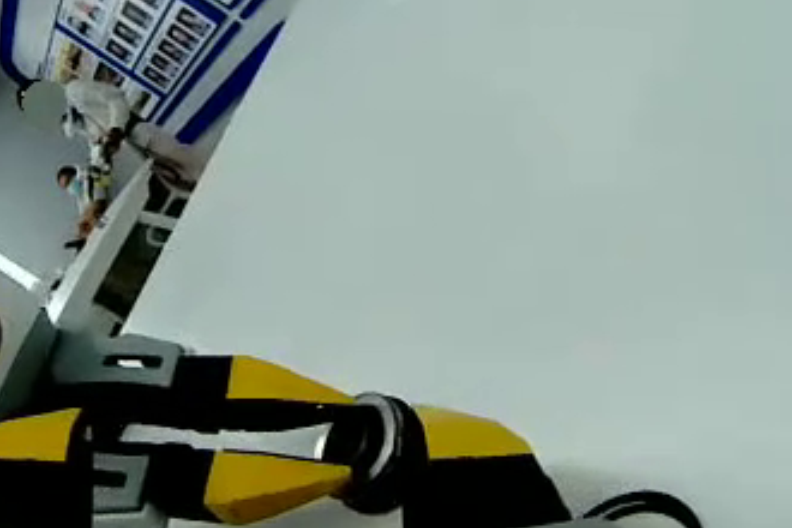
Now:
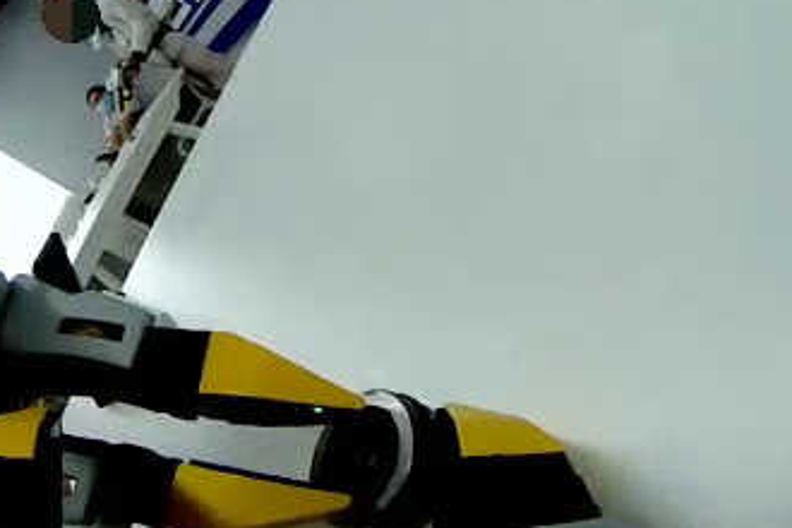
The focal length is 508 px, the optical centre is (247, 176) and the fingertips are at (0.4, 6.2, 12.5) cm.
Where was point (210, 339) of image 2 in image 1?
[232, 361]
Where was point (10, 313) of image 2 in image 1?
[59, 352]
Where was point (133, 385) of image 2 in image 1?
[170, 399]
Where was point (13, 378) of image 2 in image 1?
[63, 404]
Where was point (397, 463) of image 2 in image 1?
[382, 446]
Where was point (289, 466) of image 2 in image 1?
[301, 450]
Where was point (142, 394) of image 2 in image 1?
[176, 409]
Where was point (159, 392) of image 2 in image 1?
[190, 404]
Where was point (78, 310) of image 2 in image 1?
[118, 348]
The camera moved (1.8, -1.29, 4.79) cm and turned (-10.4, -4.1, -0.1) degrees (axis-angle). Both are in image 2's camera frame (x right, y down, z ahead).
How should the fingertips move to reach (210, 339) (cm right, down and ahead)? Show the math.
In image 1: (232, 361)
Lens distortion: small
Corrected for the turn = (232, 361) rotated by (10.4, 4.1, 0.1) degrees = (268, 262)
Parallax in y = 262 - 339 = -77 px
Pixels from centre = 262 - 176 = 86 px
Depth = (focal length * move down - pixels from centre * move ahead) / parallax = (508 * (-1.29) - 86 * 4.79) / (-77) = (-655.32 - 411.94) / (-77) = -1067.26 / (-77) = 13.9 cm
Right of the camera: about -1.1 cm
Down from the camera: about 4.6 cm
Offset = (right, down, depth) - fingertips = (-1.1, 4.6, 13.9) - (0.4, 6.2, 12.5) = (-1.5, -1.6, 1.4) cm
Is that point where the fingertips would close? maybe
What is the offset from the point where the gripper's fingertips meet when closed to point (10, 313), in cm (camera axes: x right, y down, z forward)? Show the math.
In image 1: (59, 352)
Lens distortion: large, but it has little effect on this depth
Corrected for the turn = (59, 352) rotated by (10.4, 4.1, 0.1) degrees = (106, 251)
Parallax in x = 106 - 10 = 96 px
Pixels from centre = 106 - 247 = -141 px
Depth = (focal length * move right - pixels from centre * move ahead) / parallax = (508 * 1.8 - (-141) * 4.79) / 96 = (914.4 - (-675.39)) / 96 = 1589.79 / 96 = 16.6 cm
Right of the camera: about -8.6 cm
Down from the camera: about 5.0 cm
Offset = (right, down, depth) - fingertips = (-8.6, 5.0, 16.6) - (0.4, 6.2, 12.5) = (-9.0, -1.2, 4.1) cm
Is that point where the fingertips would close? no
